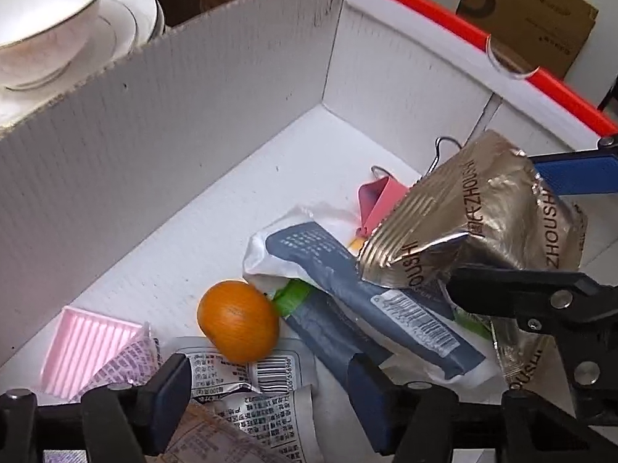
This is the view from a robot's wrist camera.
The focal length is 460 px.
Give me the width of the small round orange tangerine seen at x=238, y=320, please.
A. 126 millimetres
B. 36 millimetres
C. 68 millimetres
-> B. 36 millimetres
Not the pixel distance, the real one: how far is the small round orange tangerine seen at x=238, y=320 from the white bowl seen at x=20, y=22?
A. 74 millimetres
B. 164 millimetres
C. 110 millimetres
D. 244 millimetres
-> D. 244 millimetres
